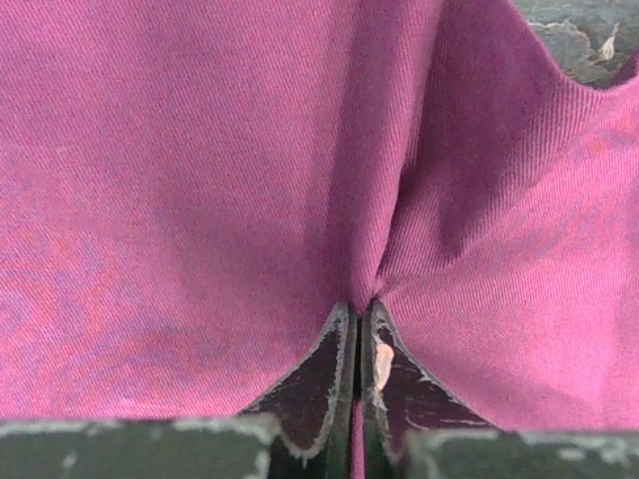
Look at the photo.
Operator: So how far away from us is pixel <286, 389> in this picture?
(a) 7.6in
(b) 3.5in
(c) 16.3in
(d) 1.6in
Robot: b
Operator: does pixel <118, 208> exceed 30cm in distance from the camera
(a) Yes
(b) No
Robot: b
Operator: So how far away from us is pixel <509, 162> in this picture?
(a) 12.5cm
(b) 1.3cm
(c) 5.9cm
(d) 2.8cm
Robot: a
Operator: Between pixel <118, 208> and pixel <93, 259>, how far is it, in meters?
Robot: 0.014m
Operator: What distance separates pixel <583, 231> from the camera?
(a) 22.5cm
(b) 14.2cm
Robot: b
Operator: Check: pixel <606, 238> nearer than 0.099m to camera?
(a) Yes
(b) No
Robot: b
